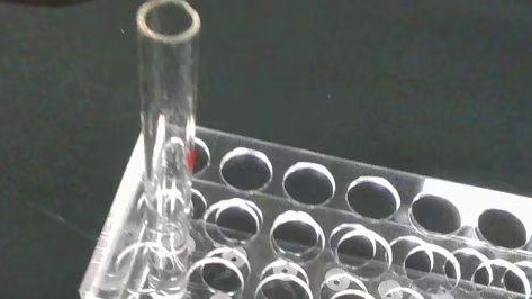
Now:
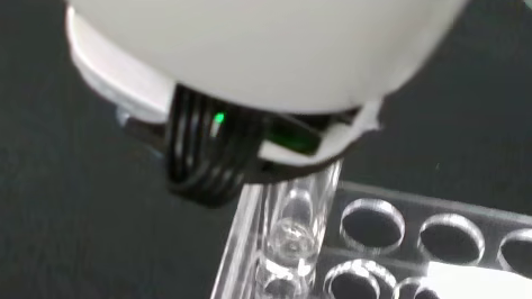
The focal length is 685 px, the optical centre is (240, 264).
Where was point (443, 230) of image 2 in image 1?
[311, 173]
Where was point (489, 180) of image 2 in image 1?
[393, 123]
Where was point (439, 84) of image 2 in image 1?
[362, 30]
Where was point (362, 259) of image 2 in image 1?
[237, 196]
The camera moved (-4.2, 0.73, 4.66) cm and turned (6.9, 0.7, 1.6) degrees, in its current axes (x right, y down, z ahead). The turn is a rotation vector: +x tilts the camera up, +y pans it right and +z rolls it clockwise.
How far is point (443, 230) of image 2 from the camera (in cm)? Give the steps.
Match in image 1: (311, 173)
Lens distortion: small
With the camera's turn undone = (311, 173) rotated by (-6.9, -0.7, -1.6) degrees = (301, 254)
Parallax in x = 301 - 443 = -142 px
Pixels from centre = 301 - 240 = 61 px
Depth = (focal length * move right - pixels from centre * move ahead) / parallax = (685 * (-4.2) - 61 * 4.66) / (-142) = (-2877 - 284.26) / (-142) = -3161.26 / (-142) = 22.3 cm
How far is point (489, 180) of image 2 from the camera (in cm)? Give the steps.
Match in image 1: (393, 123)
Lens distortion: small
With the camera's turn undone = (393, 123) rotated by (-6.9, -0.7, -1.6) degrees = (379, 204)
Parallax in x = 379 - 489 = -110 px
Pixels from centre = 379 - 240 = 139 px
Depth = (focal length * move right - pixels from centre * move ahead) / parallax = (685 * (-4.2) - 139 * 4.66) / (-110) = (-2877 - 647.74) / (-110) = -3524.74 / (-110) = 32.0 cm
